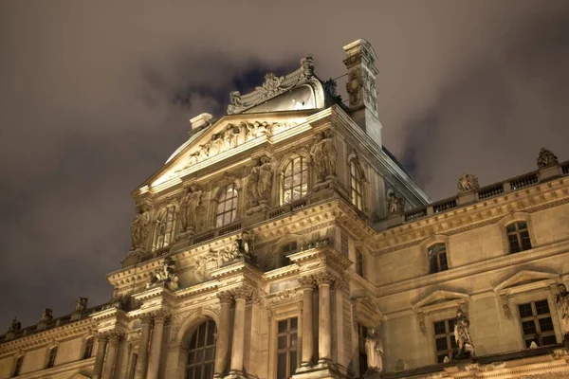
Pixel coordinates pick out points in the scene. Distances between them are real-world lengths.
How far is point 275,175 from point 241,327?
951 centimetres

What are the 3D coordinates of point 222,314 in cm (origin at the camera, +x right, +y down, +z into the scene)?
(-301, 605, 3178)

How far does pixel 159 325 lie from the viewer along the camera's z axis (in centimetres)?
3447

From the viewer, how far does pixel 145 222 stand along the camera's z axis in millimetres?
41562

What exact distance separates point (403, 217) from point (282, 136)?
8356mm

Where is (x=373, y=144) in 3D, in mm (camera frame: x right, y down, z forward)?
(5333, -2709, 39406)

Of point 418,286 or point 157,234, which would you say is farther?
point 157,234

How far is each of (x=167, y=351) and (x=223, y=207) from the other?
29.1 ft

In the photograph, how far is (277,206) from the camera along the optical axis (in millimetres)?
35562

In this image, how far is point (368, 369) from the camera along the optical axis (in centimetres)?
2806

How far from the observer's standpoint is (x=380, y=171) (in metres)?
39.9

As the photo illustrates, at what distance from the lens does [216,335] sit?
3319 cm

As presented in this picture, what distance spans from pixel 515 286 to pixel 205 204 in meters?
18.3

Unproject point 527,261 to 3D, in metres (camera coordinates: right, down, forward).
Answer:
(11.00, 3.24, 29.62)

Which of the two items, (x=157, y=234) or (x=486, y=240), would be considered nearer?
(x=486, y=240)

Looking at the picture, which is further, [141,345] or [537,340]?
[141,345]

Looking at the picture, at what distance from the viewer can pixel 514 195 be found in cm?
3106

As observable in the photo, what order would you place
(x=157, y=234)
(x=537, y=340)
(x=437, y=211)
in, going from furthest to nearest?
(x=157, y=234) → (x=437, y=211) → (x=537, y=340)

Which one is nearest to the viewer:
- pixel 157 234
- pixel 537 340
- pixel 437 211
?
pixel 537 340

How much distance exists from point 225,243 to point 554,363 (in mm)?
17631

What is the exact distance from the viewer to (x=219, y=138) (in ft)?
134

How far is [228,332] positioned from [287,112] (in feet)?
43.8

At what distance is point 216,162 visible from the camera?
39719 millimetres
